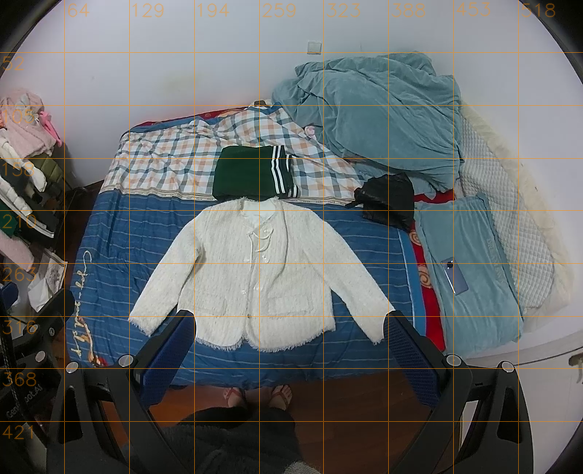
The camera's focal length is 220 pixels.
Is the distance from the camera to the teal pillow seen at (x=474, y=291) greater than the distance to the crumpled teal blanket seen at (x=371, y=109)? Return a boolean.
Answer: false
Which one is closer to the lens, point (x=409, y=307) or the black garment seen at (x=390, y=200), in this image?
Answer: point (x=409, y=307)
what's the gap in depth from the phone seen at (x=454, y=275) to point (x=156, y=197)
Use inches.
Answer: approximately 6.1 inches
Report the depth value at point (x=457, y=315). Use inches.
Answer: approximately 24.2 inches
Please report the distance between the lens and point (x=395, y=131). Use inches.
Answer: approximately 30.2 inches
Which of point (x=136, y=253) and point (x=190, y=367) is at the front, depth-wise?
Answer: point (x=190, y=367)
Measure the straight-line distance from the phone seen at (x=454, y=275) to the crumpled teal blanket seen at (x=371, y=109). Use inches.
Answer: approximately 29.2 inches
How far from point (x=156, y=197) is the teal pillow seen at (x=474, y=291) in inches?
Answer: approximately 53.7 inches
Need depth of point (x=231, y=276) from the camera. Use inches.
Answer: approximately 27.9 inches
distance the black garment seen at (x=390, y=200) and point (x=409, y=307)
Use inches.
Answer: approximately 16.3 inches
